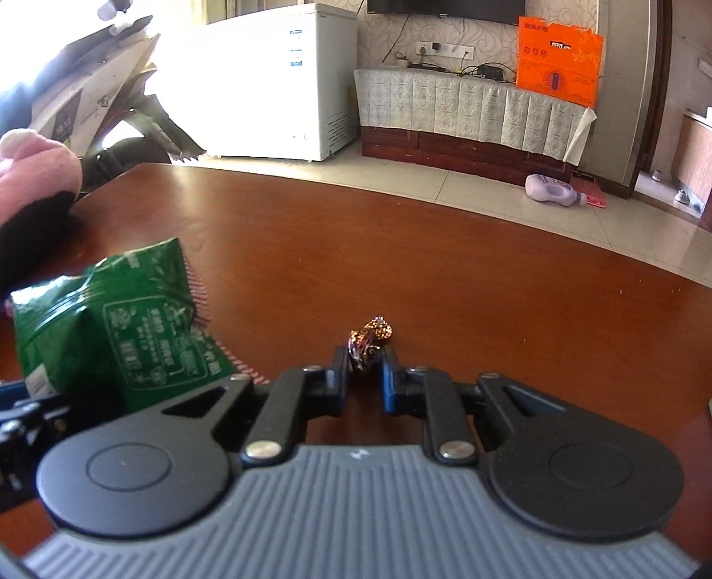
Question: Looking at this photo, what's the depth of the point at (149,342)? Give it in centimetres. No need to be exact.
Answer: It's roughly 12 centimeters from the lens.

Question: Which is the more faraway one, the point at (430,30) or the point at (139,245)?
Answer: I think the point at (430,30).

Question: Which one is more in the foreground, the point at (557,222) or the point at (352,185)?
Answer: The point at (557,222) is nearer the lens.

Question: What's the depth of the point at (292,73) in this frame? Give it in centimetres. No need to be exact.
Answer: It's roughly 146 centimeters from the lens.

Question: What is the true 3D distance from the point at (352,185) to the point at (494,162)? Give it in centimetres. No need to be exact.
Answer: Close to 77 centimeters.

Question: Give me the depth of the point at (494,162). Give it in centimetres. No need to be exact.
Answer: 159 centimeters from the camera.

